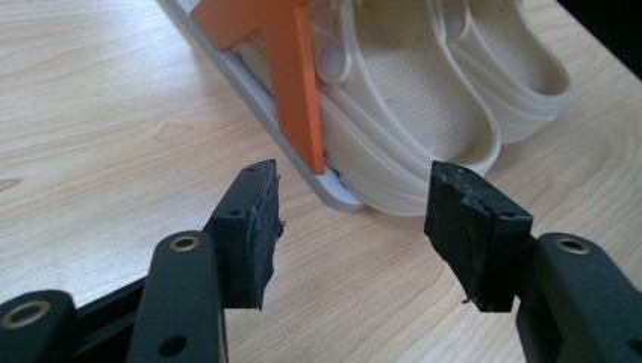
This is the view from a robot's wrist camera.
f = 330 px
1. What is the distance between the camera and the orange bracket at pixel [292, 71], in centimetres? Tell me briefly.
17 centimeters from the camera.
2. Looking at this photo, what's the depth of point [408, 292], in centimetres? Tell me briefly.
Around 19 centimeters.
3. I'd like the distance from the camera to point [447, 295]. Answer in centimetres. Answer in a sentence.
The camera is 20 centimeters from point [447, 295].
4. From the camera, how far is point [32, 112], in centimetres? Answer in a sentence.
It's about 17 centimeters away.
